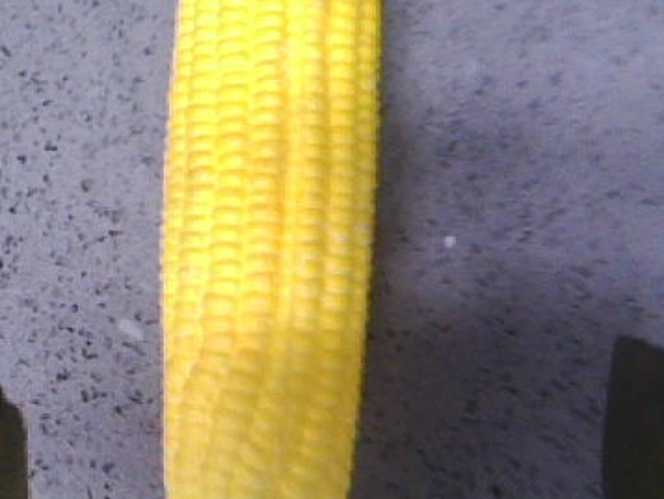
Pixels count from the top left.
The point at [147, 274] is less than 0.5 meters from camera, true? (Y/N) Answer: Y
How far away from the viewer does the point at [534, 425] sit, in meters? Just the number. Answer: 0.237
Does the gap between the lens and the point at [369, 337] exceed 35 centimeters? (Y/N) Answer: N
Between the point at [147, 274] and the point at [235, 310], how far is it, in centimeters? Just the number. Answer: 5.0
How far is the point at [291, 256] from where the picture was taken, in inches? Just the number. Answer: 7.7
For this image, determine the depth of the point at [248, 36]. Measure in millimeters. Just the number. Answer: 203
